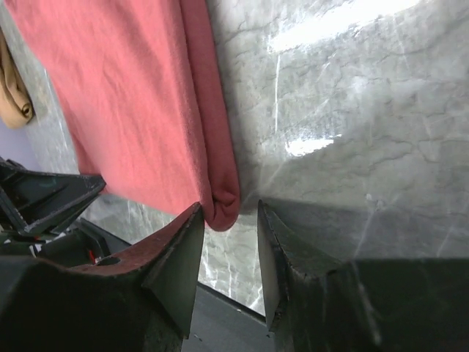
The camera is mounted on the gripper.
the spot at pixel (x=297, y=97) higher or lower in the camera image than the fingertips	Higher.
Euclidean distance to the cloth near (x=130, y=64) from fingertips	110 millimetres.
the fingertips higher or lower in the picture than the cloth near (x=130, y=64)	Lower.
